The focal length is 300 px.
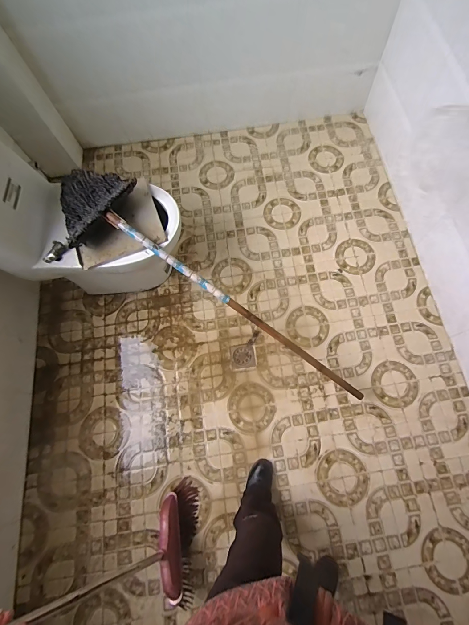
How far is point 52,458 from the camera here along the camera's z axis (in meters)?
1.266

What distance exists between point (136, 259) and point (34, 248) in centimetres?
38.3

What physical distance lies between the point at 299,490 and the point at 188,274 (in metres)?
0.881

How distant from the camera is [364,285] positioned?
52.36 inches

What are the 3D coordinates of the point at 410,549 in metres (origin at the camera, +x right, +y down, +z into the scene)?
(0.602, 0.800, 1.022)

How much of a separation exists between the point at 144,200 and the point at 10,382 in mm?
872

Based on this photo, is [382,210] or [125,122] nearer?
[382,210]

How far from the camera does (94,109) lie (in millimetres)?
1533

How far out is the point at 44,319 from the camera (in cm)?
142.2

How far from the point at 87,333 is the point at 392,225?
1.495m

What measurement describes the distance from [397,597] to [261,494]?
528 mm

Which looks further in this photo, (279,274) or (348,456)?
(279,274)

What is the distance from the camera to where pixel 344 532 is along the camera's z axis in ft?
3.512

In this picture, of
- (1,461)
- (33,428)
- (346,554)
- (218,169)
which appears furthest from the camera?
(218,169)

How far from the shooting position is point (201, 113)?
1.629m

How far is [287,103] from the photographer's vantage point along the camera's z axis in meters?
1.571

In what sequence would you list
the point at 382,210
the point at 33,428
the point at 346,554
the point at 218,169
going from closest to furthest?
1. the point at 346,554
2. the point at 33,428
3. the point at 382,210
4. the point at 218,169

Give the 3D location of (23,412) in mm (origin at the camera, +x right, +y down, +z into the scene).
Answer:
(-827, 388, 1260)

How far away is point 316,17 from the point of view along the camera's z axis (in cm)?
129.4

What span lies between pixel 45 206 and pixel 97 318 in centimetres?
51.3

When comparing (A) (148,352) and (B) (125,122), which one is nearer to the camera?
(A) (148,352)

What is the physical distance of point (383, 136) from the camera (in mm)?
1438

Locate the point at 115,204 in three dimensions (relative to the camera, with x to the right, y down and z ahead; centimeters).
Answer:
(-40.7, -37.8, 106.1)
